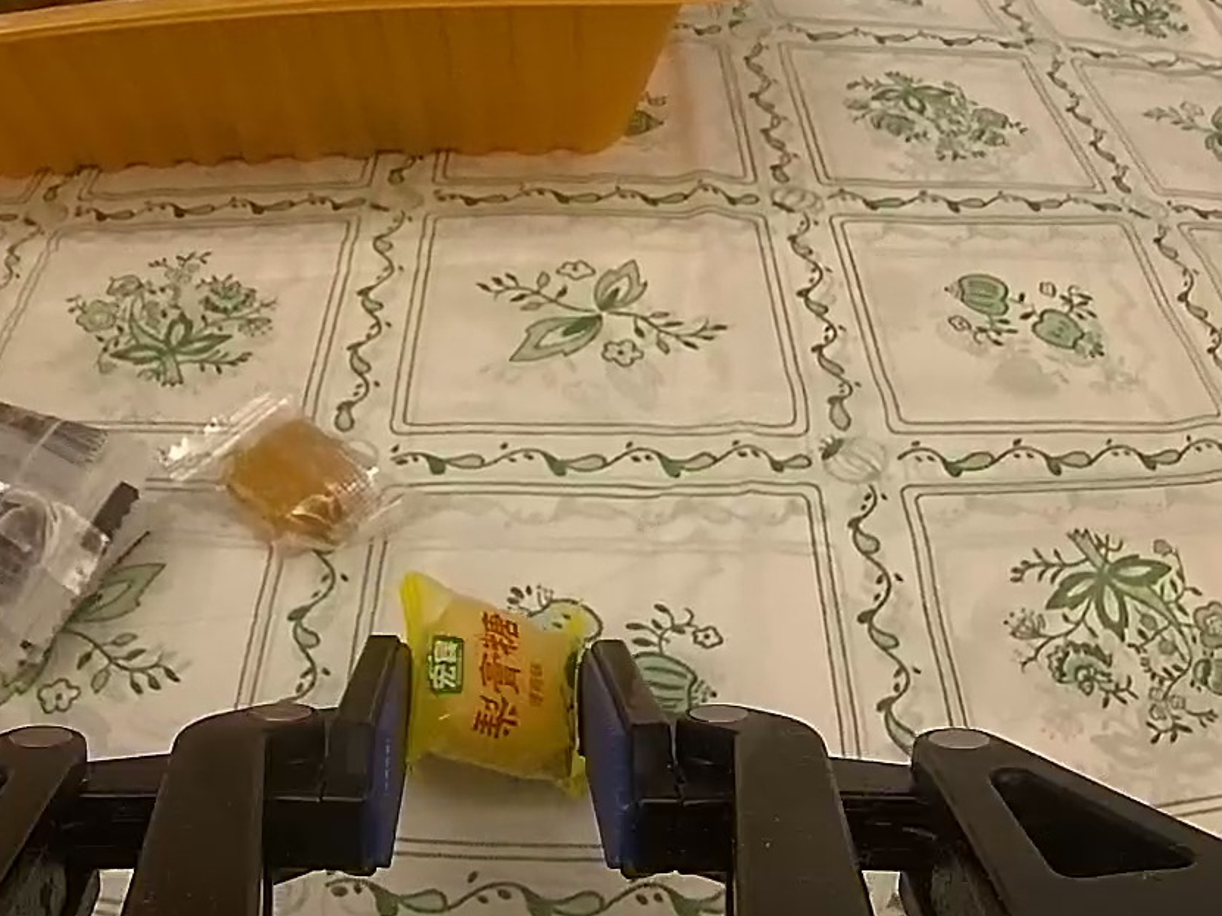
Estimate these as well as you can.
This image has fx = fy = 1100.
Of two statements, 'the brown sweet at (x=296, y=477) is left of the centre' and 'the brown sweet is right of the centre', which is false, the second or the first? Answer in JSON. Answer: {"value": "the second"}
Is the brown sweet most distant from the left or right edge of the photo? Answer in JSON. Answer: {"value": "right"}
